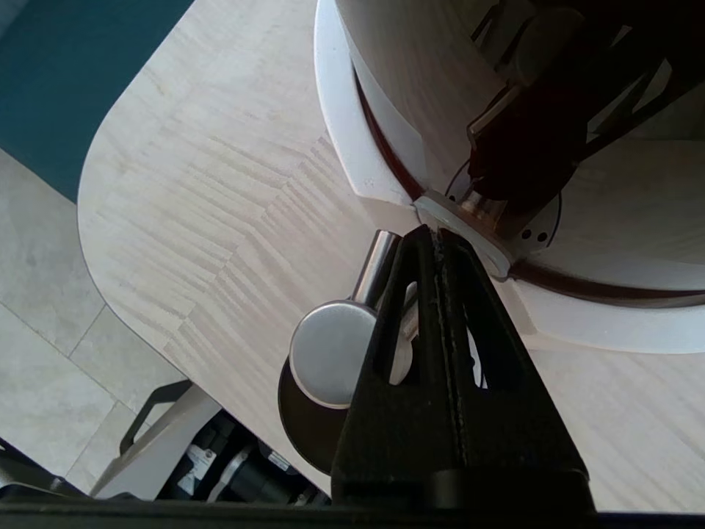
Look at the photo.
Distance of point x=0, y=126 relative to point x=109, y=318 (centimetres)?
Around 53.8cm.

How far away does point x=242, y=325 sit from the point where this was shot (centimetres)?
Its depth is about 40.7cm.

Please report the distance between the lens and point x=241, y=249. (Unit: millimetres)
Point x=241, y=249 sits about 418mm away.

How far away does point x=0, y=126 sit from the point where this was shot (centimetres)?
Looks like 90.7cm.

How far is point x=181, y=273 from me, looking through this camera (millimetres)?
It's roughly 426mm from the lens.

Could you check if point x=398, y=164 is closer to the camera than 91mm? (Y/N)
N

